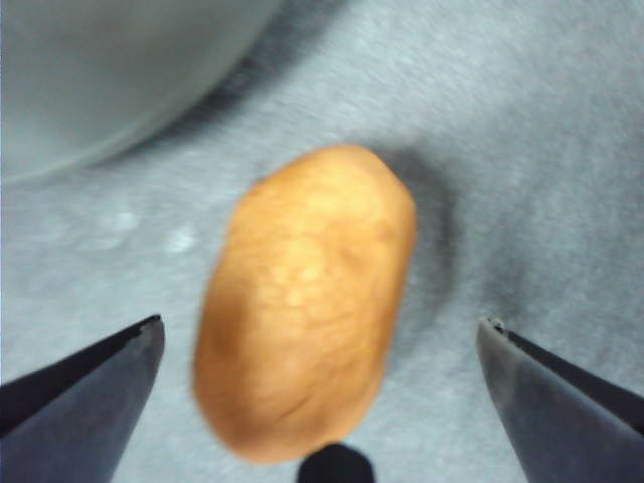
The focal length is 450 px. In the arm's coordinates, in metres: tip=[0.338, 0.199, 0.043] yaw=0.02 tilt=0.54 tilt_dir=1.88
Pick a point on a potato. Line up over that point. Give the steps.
Potato: pixel (307, 296)
Going straight down, the gripper lands at: (329, 327)
Offset right in the image ~ -0.001 m
Offset up in the image ~ 0.008 m
Image right, in the arm's axes = (cos(yaw), sin(yaw)) = (cos(0.02), sin(0.02)) = (1.000, 0.020)
Image up, in the arm's axes = (-sin(yaw), cos(yaw)) = (-0.020, 1.000)
Move = offset right * image right + offset up * image up = -0.001 * (1.000, 0.020) + 0.008 * (-0.020, 1.000) = (-0.001, 0.008) m
New position = tip + move = (0.338, 0.199) + (-0.001, 0.008) = (0.337, 0.207) m
Length of the move = sqrt((-0.001)**2 + 0.008**2) = 0.008 m
Lined up before the move (within 0.02 m)? 0.008 < 0.02, so yes
